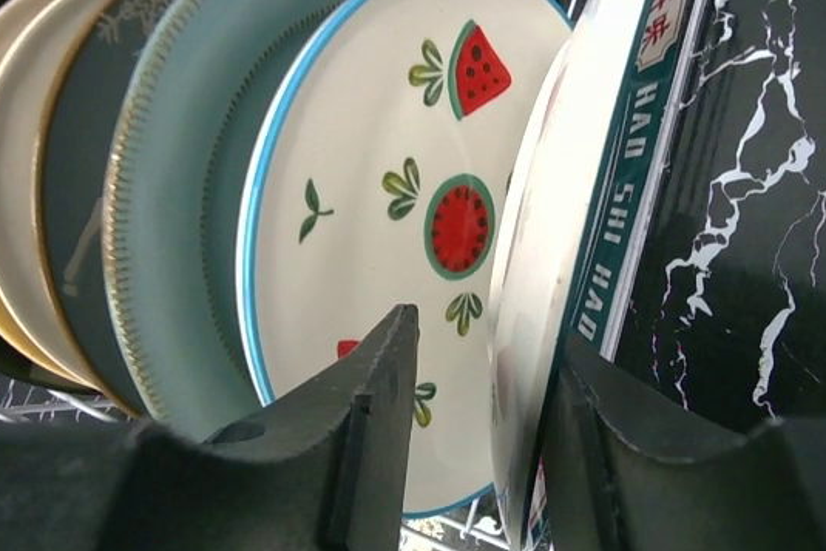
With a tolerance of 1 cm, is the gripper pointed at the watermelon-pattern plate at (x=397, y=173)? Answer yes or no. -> No
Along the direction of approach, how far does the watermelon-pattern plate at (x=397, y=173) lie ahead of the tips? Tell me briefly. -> 7.0 cm ahead.
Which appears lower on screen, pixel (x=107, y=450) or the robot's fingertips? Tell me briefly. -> In the frame, pixel (x=107, y=450) appears lower than the robot's fingertips.
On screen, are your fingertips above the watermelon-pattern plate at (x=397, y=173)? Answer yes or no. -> No.
